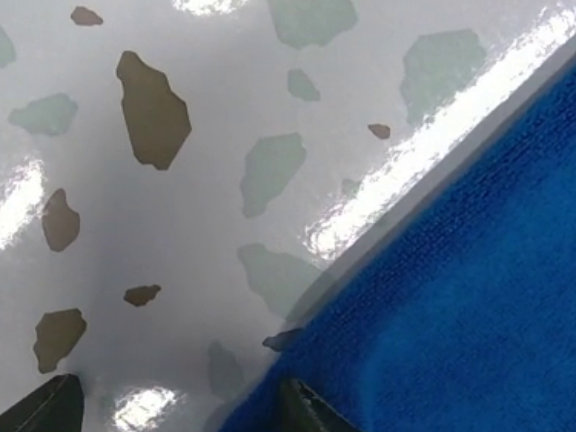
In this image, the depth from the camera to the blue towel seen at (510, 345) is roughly 15 cm.
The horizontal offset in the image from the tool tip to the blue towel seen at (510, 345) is 8 cm to the right.
